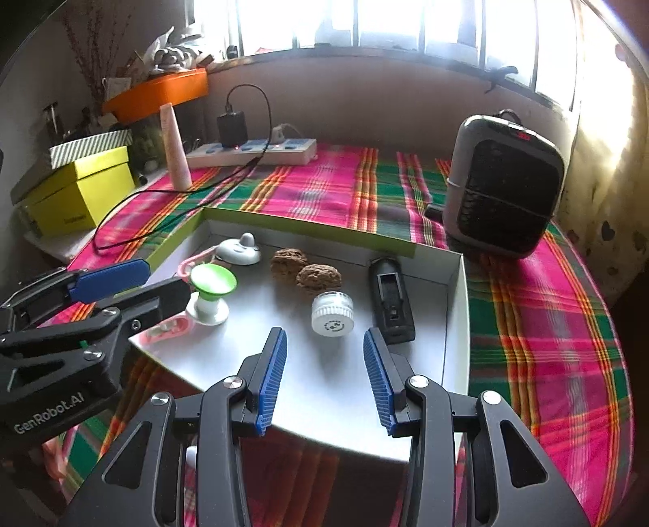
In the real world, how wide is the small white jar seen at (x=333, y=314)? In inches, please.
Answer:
roughly 1.0 in
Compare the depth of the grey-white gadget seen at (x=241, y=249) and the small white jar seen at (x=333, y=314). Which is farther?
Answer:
The grey-white gadget is more distant.
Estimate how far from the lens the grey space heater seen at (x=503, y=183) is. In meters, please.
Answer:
Somewhere near 0.166 m.
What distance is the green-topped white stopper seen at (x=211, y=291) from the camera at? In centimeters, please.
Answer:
The depth is 14.7 cm.
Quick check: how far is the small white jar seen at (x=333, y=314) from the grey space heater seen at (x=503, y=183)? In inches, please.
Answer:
Around 7.3 in.
